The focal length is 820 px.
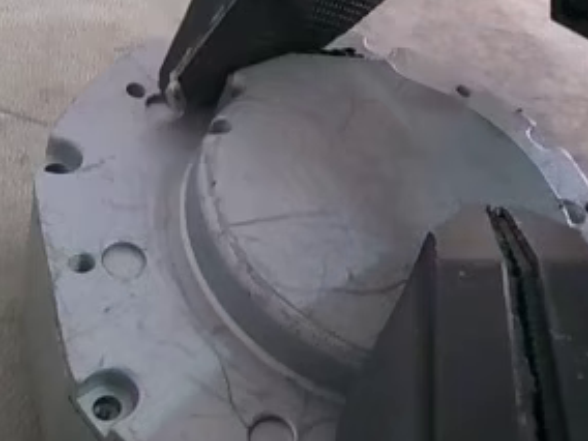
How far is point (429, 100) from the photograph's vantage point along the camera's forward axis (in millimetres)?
146

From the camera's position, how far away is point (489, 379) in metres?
0.062

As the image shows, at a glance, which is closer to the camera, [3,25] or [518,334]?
[518,334]

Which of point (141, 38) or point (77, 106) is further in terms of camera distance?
point (141, 38)

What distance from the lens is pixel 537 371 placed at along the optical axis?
63mm

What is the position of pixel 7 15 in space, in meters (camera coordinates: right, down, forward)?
(-0.067, -0.049, 0.200)

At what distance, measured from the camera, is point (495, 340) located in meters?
0.065

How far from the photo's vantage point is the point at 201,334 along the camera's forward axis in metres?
0.104

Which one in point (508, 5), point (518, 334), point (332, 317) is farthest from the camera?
point (508, 5)

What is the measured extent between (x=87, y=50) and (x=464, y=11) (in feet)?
0.450

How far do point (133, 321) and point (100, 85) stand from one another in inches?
1.96

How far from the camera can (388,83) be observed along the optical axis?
0.146 m

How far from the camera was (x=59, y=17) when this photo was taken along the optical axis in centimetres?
20.6

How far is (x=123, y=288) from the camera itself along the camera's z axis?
0.356ft

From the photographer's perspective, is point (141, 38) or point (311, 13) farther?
point (141, 38)

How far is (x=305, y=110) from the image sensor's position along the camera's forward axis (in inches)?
5.23

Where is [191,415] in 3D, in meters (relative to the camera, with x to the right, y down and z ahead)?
(-0.011, 0.022, 0.095)

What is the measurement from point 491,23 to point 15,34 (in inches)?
6.22

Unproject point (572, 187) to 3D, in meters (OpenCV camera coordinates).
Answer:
(0.049, -0.006, 0.138)

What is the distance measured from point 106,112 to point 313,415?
6.2 centimetres

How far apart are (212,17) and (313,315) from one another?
2.15 inches

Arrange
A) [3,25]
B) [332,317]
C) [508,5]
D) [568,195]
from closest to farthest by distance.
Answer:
[332,317], [568,195], [3,25], [508,5]
